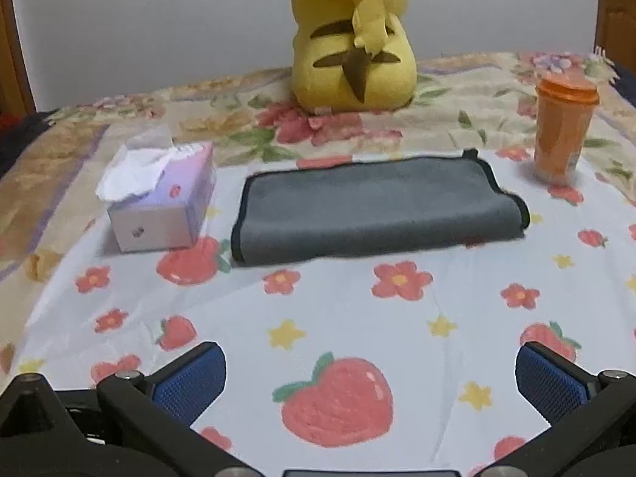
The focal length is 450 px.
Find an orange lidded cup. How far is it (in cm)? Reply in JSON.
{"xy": [561, 135], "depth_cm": 52.1}
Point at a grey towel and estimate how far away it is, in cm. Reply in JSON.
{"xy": [376, 210], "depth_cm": 48.1}
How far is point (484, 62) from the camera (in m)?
1.06
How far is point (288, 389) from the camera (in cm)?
31.2
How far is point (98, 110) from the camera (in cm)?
85.9
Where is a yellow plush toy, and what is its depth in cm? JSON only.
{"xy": [355, 22], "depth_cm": 70.6}
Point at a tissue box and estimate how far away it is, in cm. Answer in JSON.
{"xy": [161, 210], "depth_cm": 42.5}
